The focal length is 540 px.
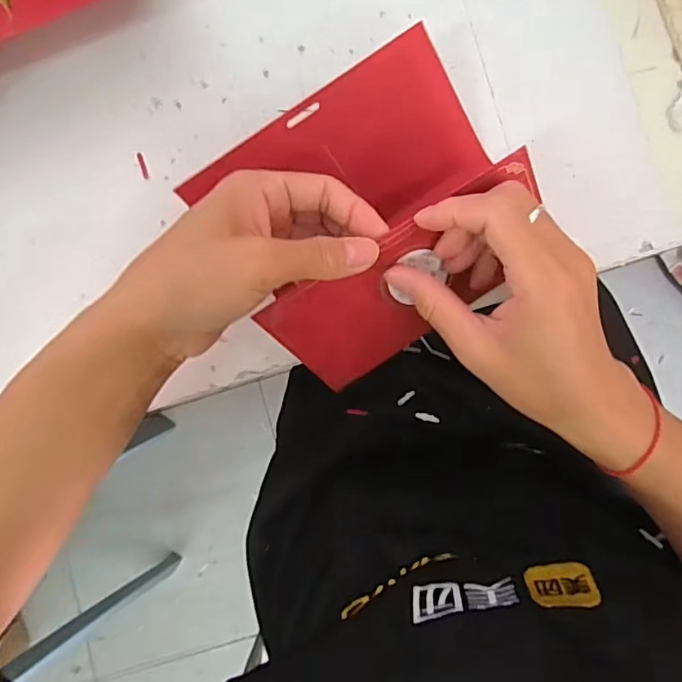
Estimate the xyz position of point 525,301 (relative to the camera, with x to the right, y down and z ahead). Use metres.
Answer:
(0.079, -0.017, 0.219)

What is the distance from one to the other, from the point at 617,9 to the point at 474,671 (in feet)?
1.182

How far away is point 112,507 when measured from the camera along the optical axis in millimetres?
1261

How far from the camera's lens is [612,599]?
0.267m

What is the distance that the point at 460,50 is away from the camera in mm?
308

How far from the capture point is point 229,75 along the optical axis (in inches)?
13.30

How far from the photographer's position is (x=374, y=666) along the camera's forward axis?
25.7 centimetres

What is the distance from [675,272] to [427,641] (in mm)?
919

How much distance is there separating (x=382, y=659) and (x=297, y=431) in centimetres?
30.4

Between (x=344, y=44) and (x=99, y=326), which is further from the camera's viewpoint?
(x=344, y=44)

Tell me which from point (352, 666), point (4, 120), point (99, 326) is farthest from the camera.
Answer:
point (4, 120)

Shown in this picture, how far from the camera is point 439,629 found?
0.866ft

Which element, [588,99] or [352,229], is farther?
[588,99]

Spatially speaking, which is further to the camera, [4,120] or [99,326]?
[4,120]

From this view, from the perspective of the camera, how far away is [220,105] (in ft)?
1.116

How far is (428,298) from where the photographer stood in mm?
252

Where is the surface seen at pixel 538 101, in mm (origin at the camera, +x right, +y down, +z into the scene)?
(120, -146, 299)

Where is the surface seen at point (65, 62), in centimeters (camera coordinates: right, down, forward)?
(-17.5, -18.1, 35.3)

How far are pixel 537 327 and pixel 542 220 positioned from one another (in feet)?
0.159

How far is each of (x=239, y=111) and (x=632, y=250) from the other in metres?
0.259

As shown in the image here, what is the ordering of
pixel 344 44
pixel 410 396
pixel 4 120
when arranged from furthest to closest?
pixel 410 396, pixel 4 120, pixel 344 44

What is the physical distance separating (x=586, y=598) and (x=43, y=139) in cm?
41.0

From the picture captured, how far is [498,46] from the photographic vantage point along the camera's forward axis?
0.996 feet
